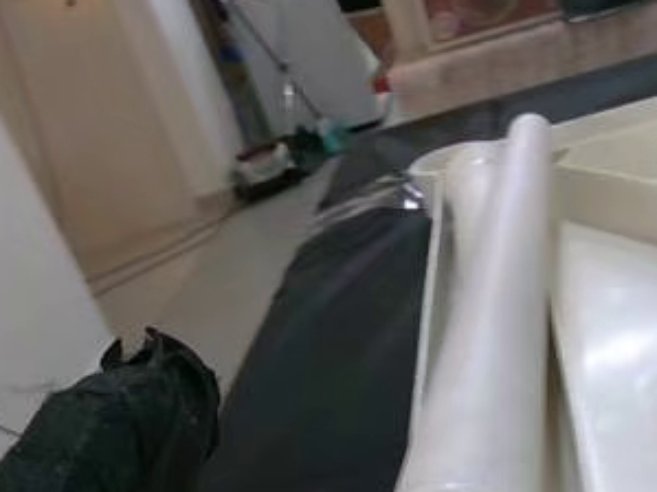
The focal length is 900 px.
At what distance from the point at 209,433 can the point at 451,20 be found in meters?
1.078

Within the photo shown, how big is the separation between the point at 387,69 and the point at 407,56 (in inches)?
1.34

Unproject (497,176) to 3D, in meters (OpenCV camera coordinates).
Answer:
(0.082, -0.033, 0.428)

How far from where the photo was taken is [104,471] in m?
0.077

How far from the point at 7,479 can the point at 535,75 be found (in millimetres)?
1071

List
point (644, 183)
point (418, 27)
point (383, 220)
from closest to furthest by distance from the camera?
point (644, 183) → point (383, 220) → point (418, 27)

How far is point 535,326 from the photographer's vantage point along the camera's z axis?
0.274 metres

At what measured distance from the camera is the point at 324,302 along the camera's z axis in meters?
0.497

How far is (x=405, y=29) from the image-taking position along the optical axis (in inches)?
45.06

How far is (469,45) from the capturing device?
1.125m

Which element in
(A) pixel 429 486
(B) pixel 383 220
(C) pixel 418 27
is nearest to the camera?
(A) pixel 429 486

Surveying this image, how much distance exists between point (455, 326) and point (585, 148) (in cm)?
25.3

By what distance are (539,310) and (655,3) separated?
34.28 inches

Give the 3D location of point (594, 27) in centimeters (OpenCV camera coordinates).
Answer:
(31.9, -26.2, 105.6)

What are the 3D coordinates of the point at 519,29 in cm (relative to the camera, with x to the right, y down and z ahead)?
(23.8, -26.7, 110.4)

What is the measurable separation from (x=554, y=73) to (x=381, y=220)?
1.885 feet

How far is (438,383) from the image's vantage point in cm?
24.8

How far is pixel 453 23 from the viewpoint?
112.2 centimetres

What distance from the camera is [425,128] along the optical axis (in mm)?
807

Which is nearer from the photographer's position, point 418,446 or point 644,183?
point 418,446

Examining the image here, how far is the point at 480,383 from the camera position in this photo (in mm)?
236

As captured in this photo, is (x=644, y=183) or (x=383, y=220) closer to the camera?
(x=644, y=183)

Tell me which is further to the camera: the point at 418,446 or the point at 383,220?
the point at 383,220
